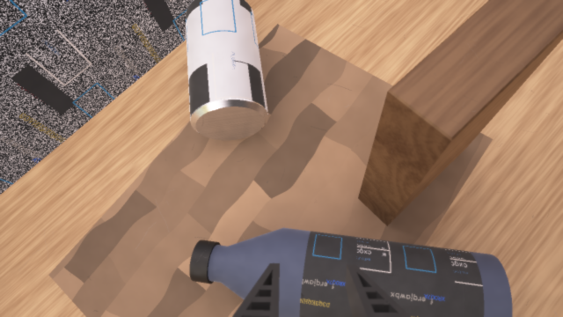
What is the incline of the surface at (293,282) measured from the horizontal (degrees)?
11
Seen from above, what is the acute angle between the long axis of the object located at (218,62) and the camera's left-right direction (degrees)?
82
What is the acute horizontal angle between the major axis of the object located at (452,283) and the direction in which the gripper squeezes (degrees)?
8
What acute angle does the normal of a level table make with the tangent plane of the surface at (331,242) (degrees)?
44
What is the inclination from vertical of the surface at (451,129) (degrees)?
89
